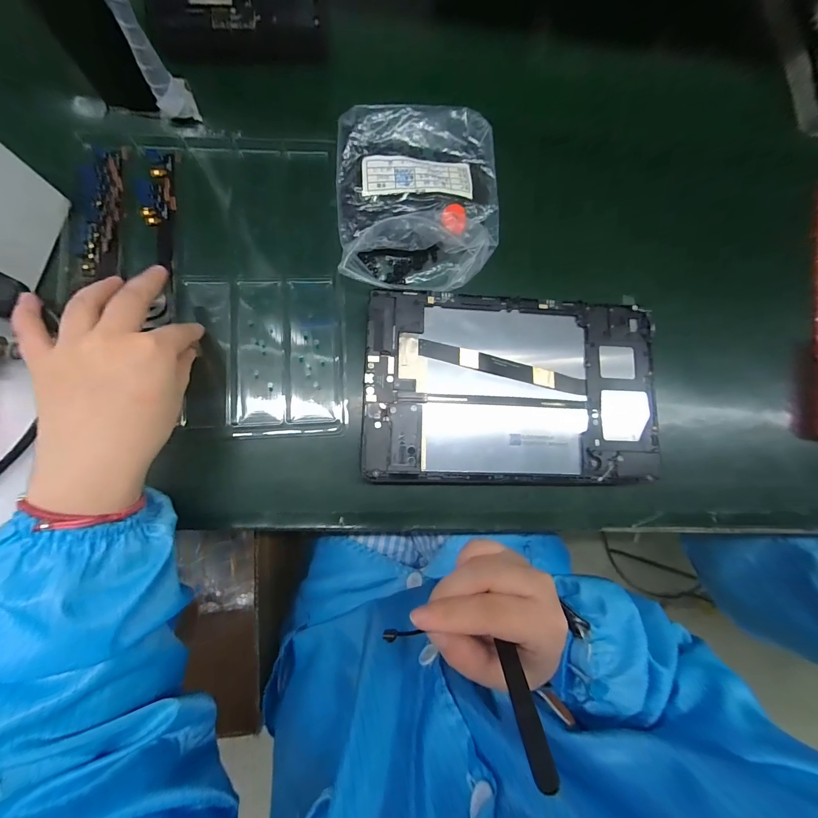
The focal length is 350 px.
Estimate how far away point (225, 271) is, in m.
0.289
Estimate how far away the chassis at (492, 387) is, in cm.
28.3
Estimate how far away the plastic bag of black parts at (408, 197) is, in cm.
30.4
